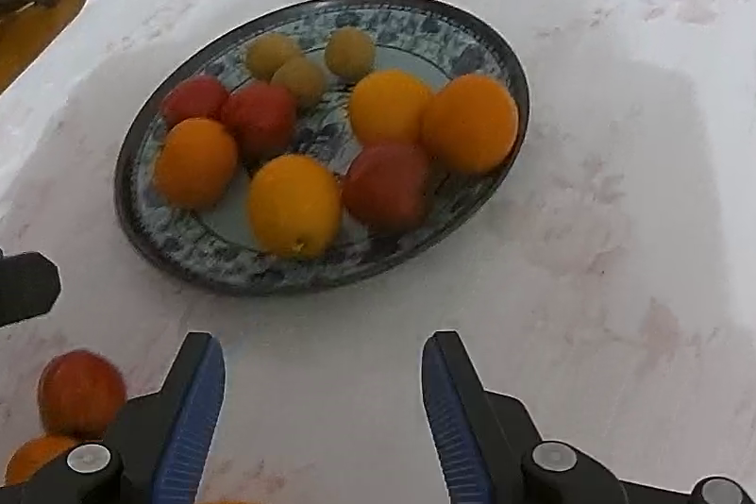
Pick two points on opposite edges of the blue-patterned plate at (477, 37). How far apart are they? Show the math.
Physical size ≈ 17.2 cm
Edges: (118, 220), (523, 70)
Size in the image = sqrt((523 - 118)^2 + (220 - 70)^2) = 432 px
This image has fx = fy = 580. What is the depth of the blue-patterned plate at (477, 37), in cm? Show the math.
Distance = focal length * physical size / size in the image = 580 * 17.2 / 432 = 23.1 cm
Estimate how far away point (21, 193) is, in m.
0.287
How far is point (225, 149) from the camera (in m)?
0.218
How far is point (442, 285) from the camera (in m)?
0.188
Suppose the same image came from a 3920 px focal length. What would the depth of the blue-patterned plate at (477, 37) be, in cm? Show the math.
Distance = focal length * physical size / size in the image = 3920 * 17.2 / 432 = 156.1 cm
